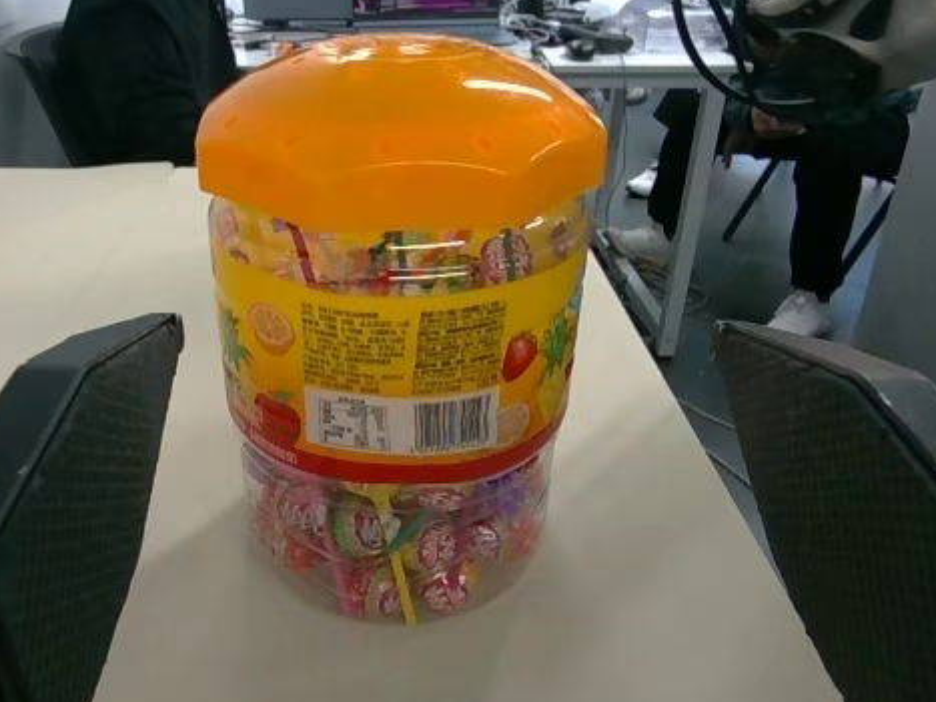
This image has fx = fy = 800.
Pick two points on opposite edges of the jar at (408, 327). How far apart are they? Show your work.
True size ≈ 12.3 cm
Edges: (214, 296), (574, 354)
Size in the image = √((574 − 214)² + (354 − 296)²) = 365 px
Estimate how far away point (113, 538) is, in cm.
7.8
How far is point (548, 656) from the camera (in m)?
0.300
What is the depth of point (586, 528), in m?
0.358
